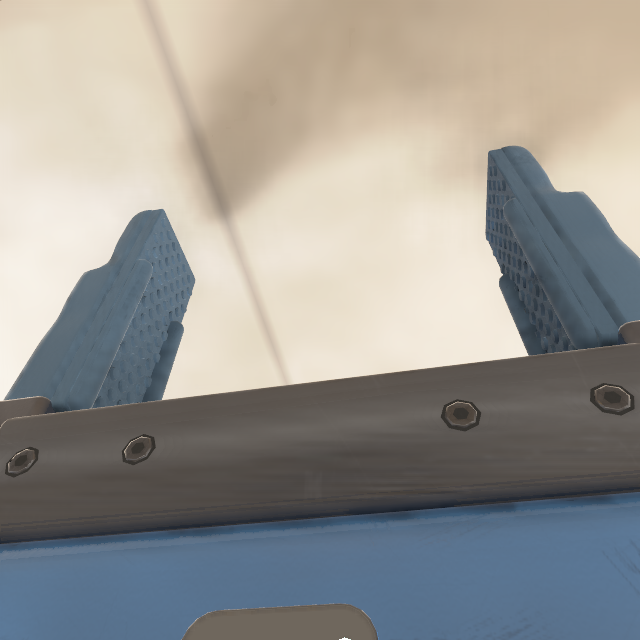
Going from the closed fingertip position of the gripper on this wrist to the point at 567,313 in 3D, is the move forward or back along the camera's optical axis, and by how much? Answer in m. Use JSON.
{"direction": "back", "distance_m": 0.065}

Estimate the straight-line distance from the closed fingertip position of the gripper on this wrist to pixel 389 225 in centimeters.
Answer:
3.6

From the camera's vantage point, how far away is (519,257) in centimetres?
11.9

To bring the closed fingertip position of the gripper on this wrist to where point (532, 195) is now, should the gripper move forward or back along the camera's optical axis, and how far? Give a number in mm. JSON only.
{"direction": "back", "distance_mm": 37}

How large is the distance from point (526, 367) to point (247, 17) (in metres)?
0.123

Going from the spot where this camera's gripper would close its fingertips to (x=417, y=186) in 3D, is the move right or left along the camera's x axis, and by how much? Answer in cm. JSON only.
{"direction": "right", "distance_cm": 3.1}

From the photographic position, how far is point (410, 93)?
147 mm

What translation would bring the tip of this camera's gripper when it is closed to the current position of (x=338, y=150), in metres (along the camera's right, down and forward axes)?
(0.004, -0.025, 0.009)

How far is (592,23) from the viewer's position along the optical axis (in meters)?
0.135

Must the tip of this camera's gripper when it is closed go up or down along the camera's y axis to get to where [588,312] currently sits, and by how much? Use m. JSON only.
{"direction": "down", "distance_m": 0.029}

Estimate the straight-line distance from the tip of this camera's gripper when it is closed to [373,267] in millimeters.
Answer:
45

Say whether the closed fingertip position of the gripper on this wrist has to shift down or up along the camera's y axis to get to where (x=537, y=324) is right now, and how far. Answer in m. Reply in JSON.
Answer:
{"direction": "down", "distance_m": 0.031}

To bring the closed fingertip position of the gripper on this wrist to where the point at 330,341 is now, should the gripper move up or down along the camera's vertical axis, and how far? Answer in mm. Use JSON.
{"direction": "down", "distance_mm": 40}

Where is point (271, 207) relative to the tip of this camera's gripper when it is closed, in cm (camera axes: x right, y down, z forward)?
(-1.9, -1.0, 2.3)

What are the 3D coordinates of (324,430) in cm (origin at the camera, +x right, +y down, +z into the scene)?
(0.1, 1.4, 6.4)

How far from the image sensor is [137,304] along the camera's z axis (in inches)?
4.67

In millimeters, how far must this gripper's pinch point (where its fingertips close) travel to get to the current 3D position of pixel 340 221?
27

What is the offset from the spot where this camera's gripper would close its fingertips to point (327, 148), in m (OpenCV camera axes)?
(0.000, -0.025, 0.009)

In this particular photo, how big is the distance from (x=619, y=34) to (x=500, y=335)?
0.379ft

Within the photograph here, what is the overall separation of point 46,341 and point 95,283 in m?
0.020
